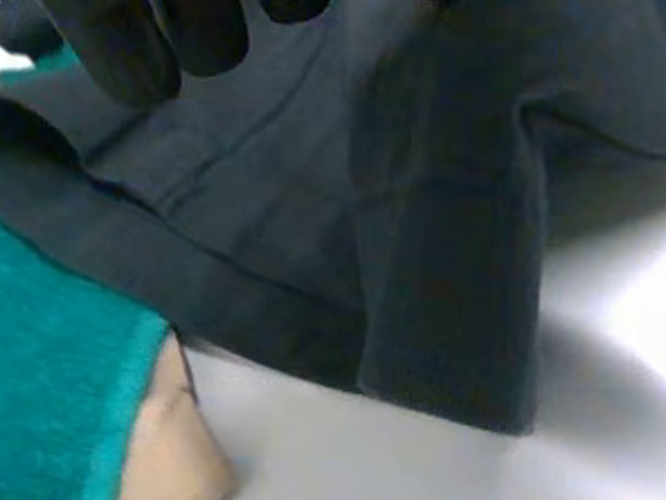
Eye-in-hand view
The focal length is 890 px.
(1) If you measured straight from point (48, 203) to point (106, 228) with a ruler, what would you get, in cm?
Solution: 2.0cm
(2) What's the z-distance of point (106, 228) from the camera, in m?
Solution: 0.250m
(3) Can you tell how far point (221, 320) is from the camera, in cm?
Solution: 22.0cm
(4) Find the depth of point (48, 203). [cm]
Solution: 25.7cm
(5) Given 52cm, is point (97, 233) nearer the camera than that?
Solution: Yes
